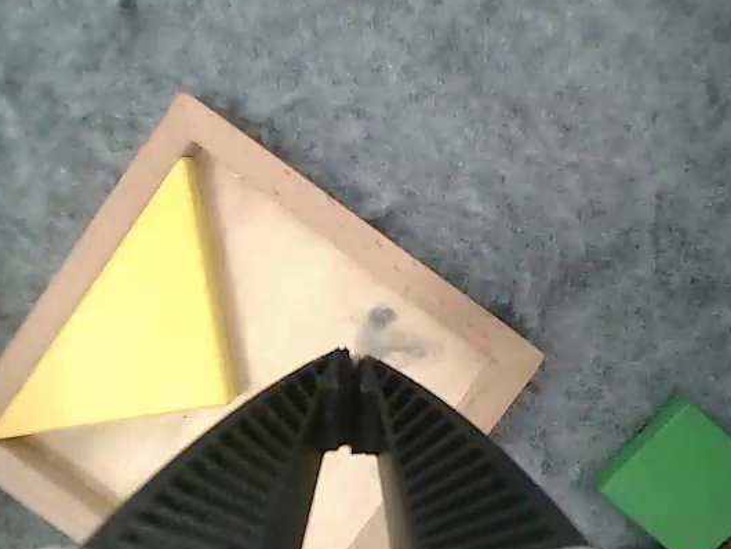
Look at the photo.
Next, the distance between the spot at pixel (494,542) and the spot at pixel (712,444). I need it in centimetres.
12 cm
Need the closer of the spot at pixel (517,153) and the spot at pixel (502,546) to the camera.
the spot at pixel (502,546)
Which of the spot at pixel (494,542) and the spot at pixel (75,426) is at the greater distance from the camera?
the spot at pixel (75,426)
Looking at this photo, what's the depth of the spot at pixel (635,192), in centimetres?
18 cm
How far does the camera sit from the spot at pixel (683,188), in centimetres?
17 cm
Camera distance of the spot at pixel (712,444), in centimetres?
17 cm
